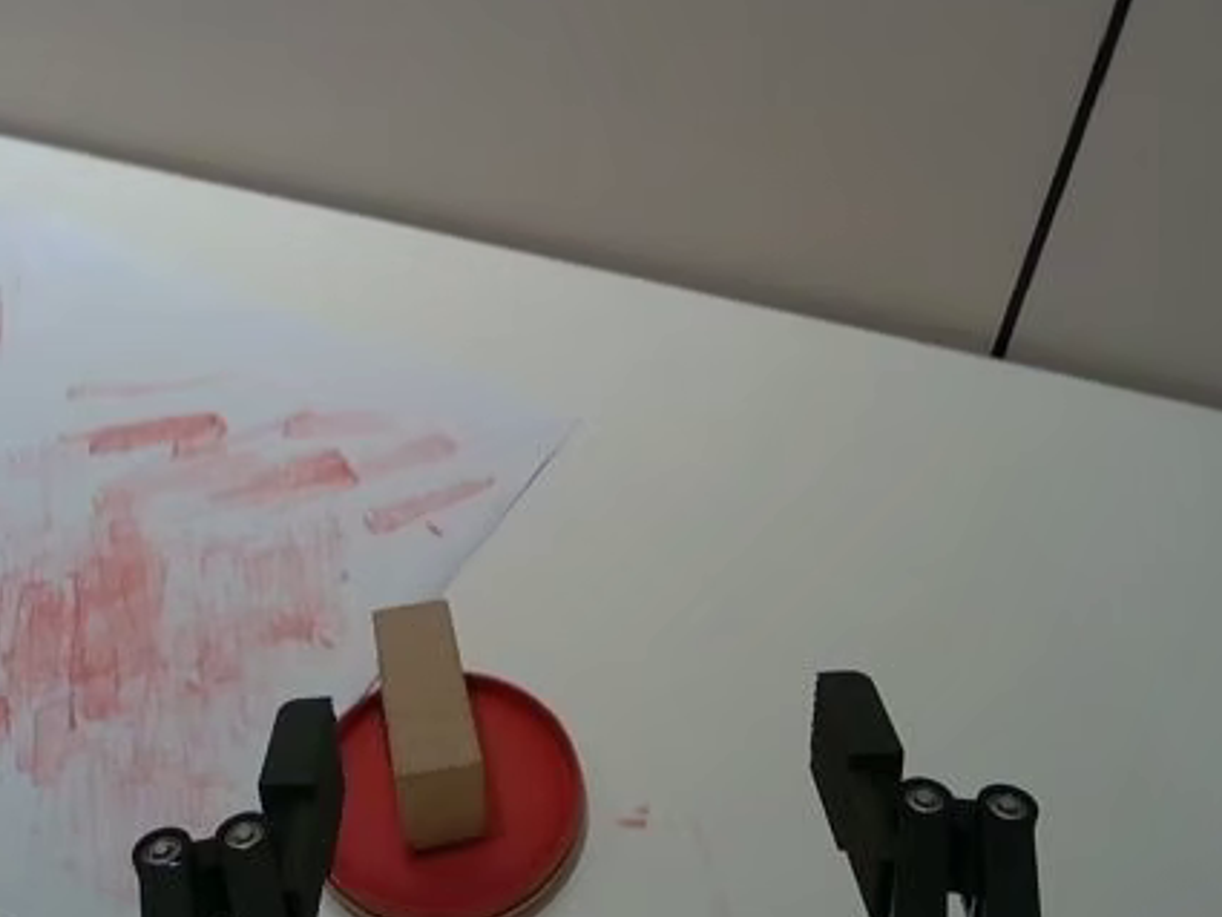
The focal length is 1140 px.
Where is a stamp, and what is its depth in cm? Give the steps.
Location: (432, 728)
Opposite edges: (413, 606), (451, 847)
Span in pixels = √((451 − 413)² + (847 − 606)²) = 244 px
Physical span ≈ 5.4 cm
Depth = focal length × physical span / span in pixels = 1140 × 5.4 / 244 = 25.2 cm
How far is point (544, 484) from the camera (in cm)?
35.3
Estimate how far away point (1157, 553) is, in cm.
33.4
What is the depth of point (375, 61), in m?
0.419
